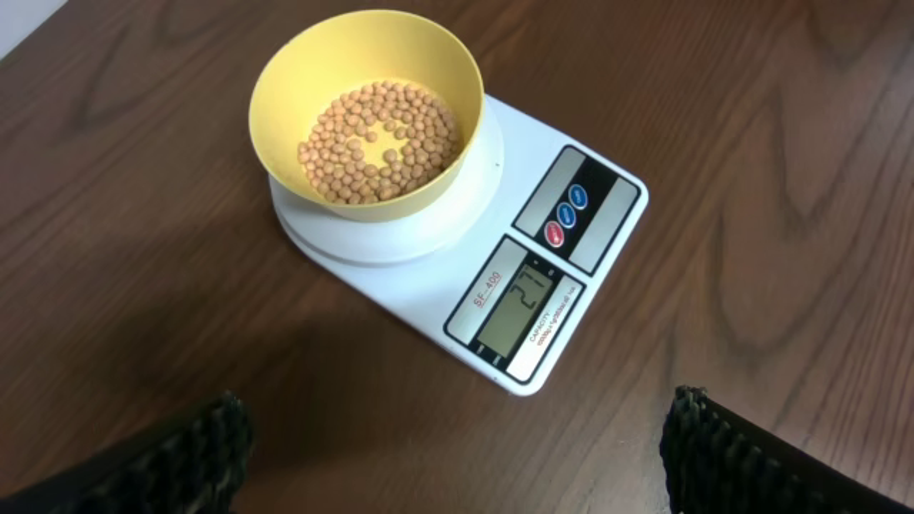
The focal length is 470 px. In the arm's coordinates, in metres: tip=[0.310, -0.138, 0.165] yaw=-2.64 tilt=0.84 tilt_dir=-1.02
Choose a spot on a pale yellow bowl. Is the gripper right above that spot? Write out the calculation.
Pale yellow bowl: at (366, 47)
Where the gripper would land: (477, 437)
Error right in the image ≈ -0.061 m
Error up in the image ≈ 0.209 m
Image right, in the arm's axes = (cos(yaw), sin(yaw)) = (cos(-2.64), sin(-2.64)) = (-0.877, -0.481)
Image up, in the arm's axes = (-sin(yaw), cos(yaw)) = (0.481, -0.877)
Move = error right × image right + error up × image up = -0.061 × (-0.877, -0.481) + 0.209 × (0.481, -0.877) = (0.154, -0.154) m
Goal = tip + move = (0.310, -0.138) + (0.154, -0.154) = (0.464, -0.292) m
Distance to move = √(0.154² + (-0.154)²) = 0.218 m
Lined up (within 0.02 m)? 0.218 ≥ 0.02, so no
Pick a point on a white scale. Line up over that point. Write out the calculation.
White scale: at (483, 269)
Where the gripper would land: (477, 437)
Error right in the image ≈ 0.004 m
Error up in the image ≈ 0.089 m
Image right, in the arm's axes = (cos(yaw), sin(yaw)) = (cos(-2.64), sin(-2.64)) = (-0.877, -0.481)
Image up, in the arm's axes = (-sin(yaw), cos(yaw)) = (0.481, -0.877)
Move = error right × image right + error up × image up = 0.004 × (-0.877, -0.481) + 0.089 × (0.481, -0.877) = (0.039, -0.080) m
Goal = tip + move = (0.310, -0.138) + (0.039, -0.080) = (0.349, -0.218) m
Distance to move = √(0.039² + (-0.080)²) = 0.089 m
Lined up to begin with (within 0.02 m)? 0.089 ≥ 0.02, so no
